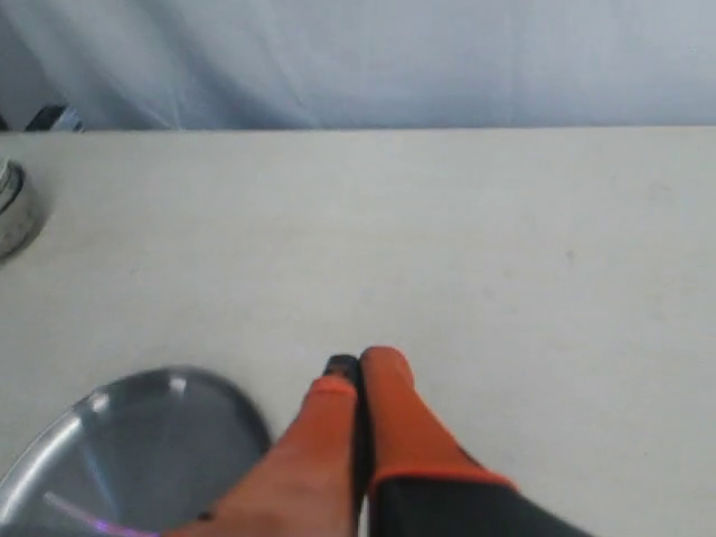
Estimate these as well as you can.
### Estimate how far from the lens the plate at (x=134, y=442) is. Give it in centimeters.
46.9 cm, roughly.

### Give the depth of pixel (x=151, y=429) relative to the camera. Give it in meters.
About 0.474 m.

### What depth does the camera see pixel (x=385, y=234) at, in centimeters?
About 57.9 cm.

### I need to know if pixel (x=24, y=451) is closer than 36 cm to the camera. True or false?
false

